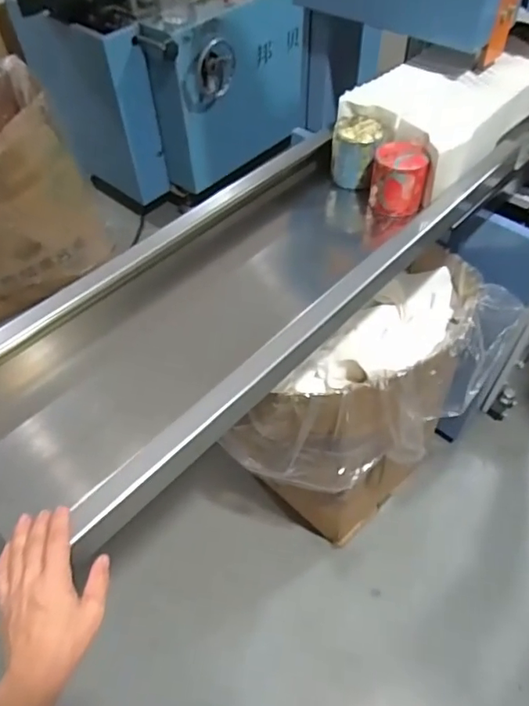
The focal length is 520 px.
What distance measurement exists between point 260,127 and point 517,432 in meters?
1.564

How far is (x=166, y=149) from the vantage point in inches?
80.91

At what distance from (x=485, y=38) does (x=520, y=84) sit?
0.102 m

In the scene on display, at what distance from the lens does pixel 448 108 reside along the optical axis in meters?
0.868

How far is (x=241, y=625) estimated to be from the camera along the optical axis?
133.2 centimetres

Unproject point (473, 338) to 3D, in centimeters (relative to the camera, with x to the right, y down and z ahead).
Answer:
(39.7, -2.7, 98.8)

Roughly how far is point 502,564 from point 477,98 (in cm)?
109.4

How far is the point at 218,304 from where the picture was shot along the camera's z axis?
92.0cm

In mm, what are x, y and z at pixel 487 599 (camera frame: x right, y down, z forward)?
(550, 606, 1282)

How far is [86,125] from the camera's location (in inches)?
80.22

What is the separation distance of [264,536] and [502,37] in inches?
48.84

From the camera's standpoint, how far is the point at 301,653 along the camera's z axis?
1.297 m

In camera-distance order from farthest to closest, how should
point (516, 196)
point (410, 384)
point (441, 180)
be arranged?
1. point (516, 196)
2. point (410, 384)
3. point (441, 180)

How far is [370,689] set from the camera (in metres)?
1.240

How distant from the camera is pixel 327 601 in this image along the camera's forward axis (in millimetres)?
1345

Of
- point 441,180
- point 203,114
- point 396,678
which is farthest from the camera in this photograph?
point 203,114

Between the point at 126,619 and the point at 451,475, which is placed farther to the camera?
the point at 451,475

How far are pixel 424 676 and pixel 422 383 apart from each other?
30.24 inches

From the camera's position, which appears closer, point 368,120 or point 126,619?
point 368,120

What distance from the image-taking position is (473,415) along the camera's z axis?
1554mm

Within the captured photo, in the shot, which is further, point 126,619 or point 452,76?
point 126,619

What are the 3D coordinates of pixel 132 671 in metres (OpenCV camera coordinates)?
(-0.320, 0.773, 1.266)

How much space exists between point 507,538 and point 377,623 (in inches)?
15.96
